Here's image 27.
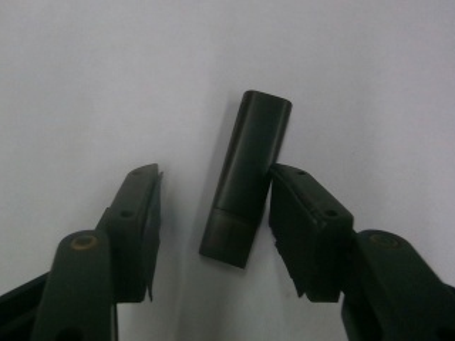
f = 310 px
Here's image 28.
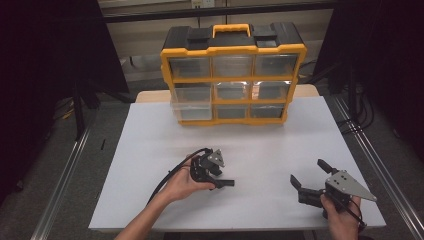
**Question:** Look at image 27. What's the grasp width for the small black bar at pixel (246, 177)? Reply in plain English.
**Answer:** Looks like 16 mm.

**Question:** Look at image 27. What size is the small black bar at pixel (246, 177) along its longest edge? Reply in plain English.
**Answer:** I'd put the small black bar at pixel (246, 177) at 61 mm.

